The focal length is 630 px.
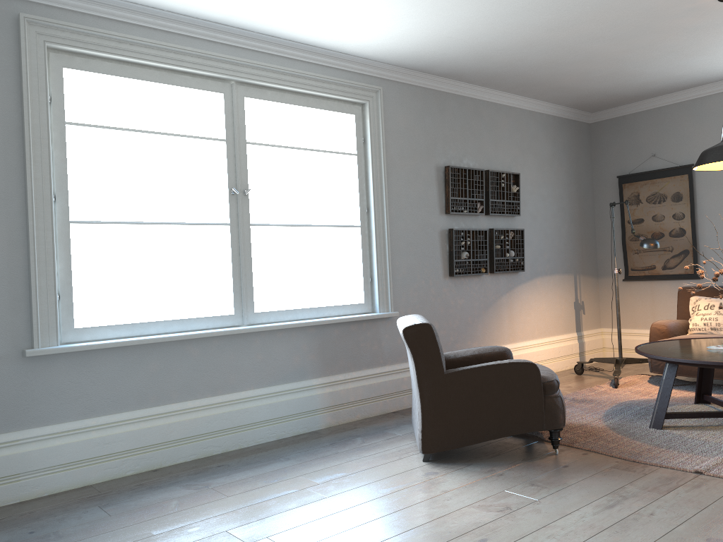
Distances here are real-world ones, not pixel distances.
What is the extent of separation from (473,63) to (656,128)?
256cm

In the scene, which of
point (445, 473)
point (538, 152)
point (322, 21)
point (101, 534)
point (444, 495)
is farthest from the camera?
point (538, 152)

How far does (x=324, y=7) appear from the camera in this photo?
3.86 m

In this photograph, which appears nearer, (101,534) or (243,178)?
(101,534)

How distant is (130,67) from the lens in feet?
12.4

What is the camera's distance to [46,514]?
119 inches

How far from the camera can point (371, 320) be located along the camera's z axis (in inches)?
191

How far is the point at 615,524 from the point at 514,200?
151 inches

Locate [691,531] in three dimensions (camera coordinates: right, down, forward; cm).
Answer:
(131, 105, 248)

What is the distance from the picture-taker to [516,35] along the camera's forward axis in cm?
449

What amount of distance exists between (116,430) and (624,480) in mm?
2735

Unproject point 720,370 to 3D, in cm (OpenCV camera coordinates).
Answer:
(275, 79, 479)

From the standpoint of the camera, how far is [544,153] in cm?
643

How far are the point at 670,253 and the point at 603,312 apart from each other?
39.4 inches

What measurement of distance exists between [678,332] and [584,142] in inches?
98.5

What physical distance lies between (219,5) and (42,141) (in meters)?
1.30

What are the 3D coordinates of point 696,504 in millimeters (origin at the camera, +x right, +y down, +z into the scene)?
(1468, 1040, 2744)

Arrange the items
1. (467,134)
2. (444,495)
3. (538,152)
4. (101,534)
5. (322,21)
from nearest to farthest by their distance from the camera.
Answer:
(101,534) → (444,495) → (322,21) → (467,134) → (538,152)

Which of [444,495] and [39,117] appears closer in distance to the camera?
[444,495]

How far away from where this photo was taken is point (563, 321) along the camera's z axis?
21.4ft

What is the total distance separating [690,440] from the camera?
145 inches

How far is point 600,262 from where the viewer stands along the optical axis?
22.9 feet

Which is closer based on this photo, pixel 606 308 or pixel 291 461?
pixel 291 461
